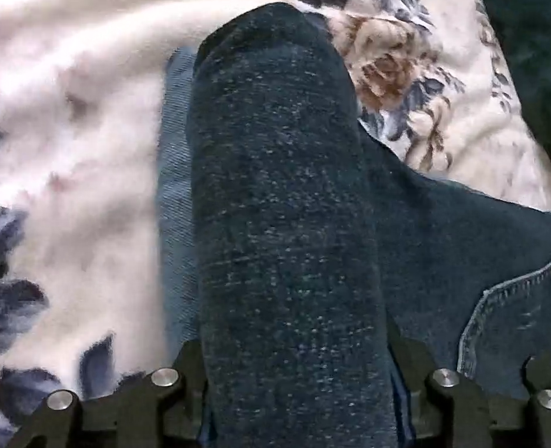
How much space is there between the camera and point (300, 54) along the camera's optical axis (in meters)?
0.089

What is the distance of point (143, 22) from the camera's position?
0.131 m

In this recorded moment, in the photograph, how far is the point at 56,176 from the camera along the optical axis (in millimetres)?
106

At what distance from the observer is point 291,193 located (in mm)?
81

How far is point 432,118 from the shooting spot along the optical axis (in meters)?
0.254

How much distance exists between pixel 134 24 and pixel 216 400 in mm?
144

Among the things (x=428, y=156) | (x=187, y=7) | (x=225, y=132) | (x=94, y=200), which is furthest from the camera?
(x=428, y=156)

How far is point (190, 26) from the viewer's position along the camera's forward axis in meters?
0.145

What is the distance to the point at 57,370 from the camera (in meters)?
0.096

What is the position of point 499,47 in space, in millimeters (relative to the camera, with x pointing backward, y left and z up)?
(-390, -313, 249)

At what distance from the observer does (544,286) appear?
175 mm

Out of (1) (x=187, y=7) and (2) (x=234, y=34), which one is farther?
(1) (x=187, y=7)

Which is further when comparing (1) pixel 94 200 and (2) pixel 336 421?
(1) pixel 94 200

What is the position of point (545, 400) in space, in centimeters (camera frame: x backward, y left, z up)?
(-5.9, -6.3, -4.3)

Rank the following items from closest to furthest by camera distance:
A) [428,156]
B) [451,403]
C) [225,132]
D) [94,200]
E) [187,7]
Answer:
[451,403], [225,132], [94,200], [187,7], [428,156]

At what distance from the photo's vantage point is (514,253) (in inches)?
6.77

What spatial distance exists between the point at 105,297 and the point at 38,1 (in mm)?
123

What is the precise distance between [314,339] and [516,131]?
17.09 inches

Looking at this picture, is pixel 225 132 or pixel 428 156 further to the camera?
pixel 428 156

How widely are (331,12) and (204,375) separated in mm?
222

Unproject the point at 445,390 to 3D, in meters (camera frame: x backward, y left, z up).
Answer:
(-0.071, -0.039, -0.039)

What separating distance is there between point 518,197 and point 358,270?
0.366 meters

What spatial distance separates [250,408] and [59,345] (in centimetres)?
7.1
